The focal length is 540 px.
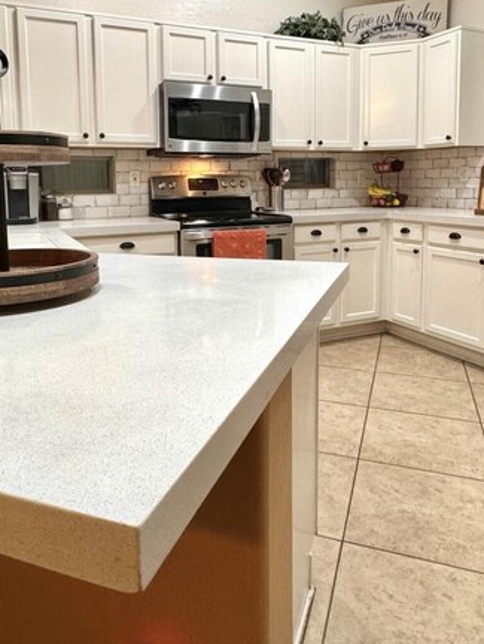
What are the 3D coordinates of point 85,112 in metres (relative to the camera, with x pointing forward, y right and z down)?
(3.08, -0.95, -1.28)

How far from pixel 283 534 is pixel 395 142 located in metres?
3.70

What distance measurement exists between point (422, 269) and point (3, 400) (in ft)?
11.6

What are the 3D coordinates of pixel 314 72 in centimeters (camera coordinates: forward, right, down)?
(382, 55, -189)

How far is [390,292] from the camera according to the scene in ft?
13.1

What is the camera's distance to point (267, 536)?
83cm

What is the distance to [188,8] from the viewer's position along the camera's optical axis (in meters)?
3.56

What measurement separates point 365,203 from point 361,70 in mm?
1115

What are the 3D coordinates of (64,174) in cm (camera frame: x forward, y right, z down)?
(343, -118, -99)

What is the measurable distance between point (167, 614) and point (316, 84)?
3760mm

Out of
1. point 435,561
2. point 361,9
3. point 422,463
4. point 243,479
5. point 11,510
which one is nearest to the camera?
point 11,510

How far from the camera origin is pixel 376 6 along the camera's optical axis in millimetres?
4064

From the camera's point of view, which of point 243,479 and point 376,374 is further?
point 376,374

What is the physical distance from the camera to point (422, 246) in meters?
3.69

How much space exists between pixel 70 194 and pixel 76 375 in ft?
10.4

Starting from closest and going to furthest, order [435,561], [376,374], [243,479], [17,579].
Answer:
[243,479] < [17,579] < [435,561] < [376,374]

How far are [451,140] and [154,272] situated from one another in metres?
3.22

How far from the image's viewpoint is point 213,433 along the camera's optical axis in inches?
18.2

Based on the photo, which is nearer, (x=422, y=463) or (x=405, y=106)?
(x=422, y=463)

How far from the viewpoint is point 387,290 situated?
13.2 ft

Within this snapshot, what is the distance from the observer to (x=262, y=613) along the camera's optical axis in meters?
0.85

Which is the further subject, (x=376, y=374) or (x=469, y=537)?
(x=376, y=374)

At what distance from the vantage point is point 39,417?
0.50 metres
